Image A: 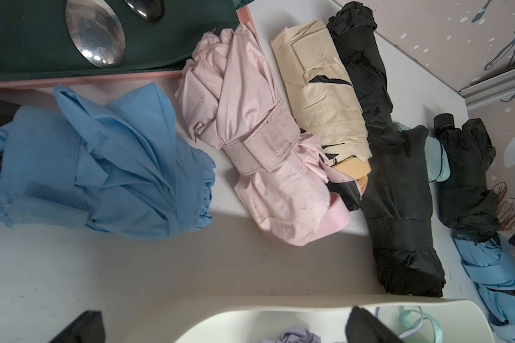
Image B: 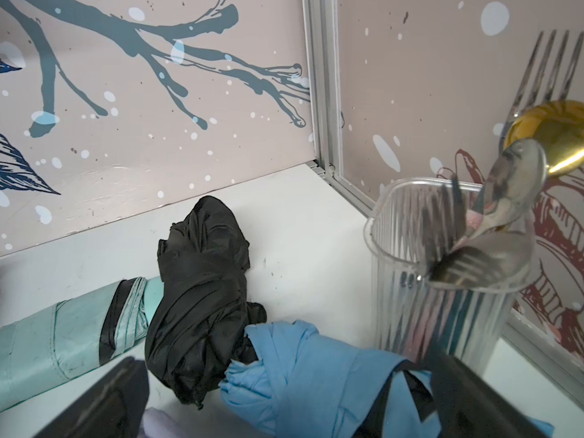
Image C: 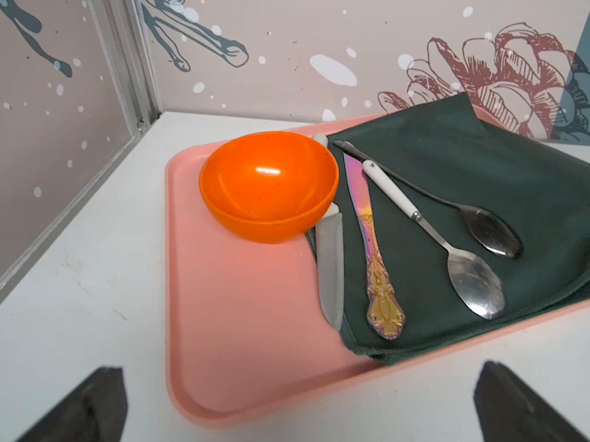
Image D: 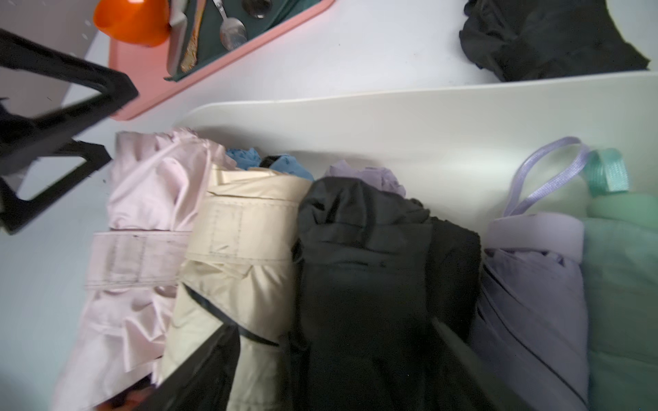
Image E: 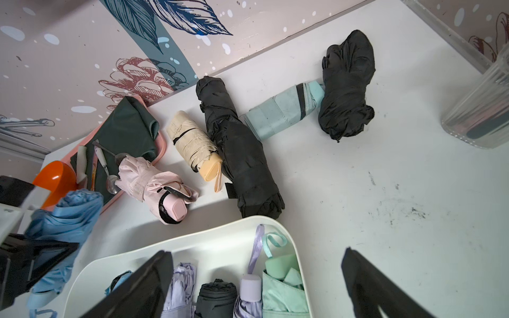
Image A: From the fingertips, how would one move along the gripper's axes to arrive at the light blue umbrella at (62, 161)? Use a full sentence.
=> Travel 3.2 inches to the left, 1.4 inches up and 2.2 inches forward.
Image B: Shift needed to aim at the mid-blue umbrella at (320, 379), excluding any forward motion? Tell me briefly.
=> About 0.7 inches to the right and 2.8 inches down.
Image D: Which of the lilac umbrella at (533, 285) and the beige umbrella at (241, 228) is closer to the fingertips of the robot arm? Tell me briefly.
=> The beige umbrella is closer.
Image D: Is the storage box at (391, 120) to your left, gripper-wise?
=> no
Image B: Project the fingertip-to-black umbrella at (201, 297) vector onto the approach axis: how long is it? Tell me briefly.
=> 3.9 inches ahead.
